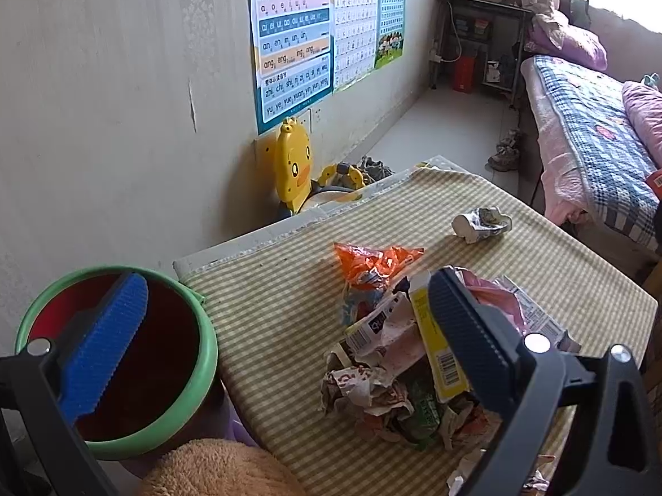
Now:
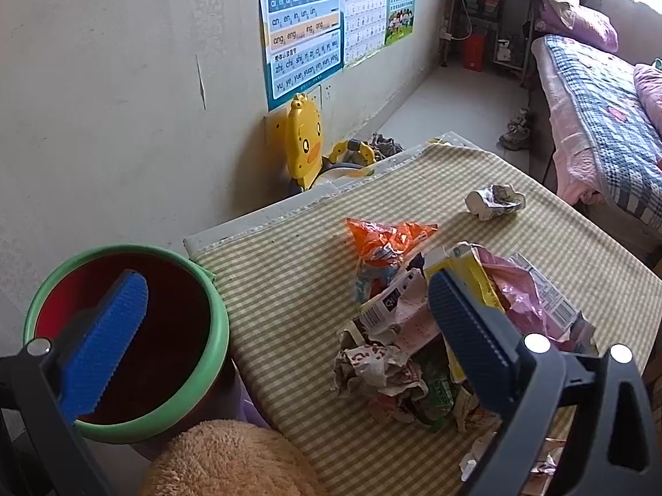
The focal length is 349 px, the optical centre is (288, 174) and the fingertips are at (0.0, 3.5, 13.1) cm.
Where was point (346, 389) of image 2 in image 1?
[333, 409]
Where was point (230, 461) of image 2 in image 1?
[220, 478]
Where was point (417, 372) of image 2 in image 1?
[403, 393]
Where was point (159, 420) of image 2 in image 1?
[150, 437]
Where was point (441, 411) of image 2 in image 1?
[427, 430]
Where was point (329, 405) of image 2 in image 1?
[316, 425]
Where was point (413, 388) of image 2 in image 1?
[399, 408]
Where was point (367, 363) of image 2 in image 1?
[353, 384]
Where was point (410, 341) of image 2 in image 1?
[396, 363]
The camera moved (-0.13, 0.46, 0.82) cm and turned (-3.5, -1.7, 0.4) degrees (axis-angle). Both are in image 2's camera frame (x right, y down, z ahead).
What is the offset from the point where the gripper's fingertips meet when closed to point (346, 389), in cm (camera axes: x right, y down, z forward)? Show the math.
Match in image 1: (333, 409)
Lens distortion: too large to triangulate
Estimated depth ~ 26.7 cm
Right of the camera ~ 5.2 cm
Down from the camera ~ 19.3 cm
From the fingertips = (right, down, depth) - fingertips = (5.2, 19.3, 26.7) - (0.0, 3.5, 13.1) = (5.2, 15.8, 13.6) cm
Is that point where the fingertips would close? no
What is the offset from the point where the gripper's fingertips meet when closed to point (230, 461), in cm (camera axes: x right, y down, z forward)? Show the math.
Match in image 1: (220, 478)
Lens distortion: too large to triangulate
Estimated depth ~ 18.7 cm
Right of the camera ~ -4.3 cm
Down from the camera ~ 21.0 cm
From the fingertips = (right, down, depth) - fingertips = (-4.3, 21.0, 18.7) - (0.0, 3.5, 13.1) = (-4.3, 17.5, 5.6) cm
Is that point where the fingertips would close? no
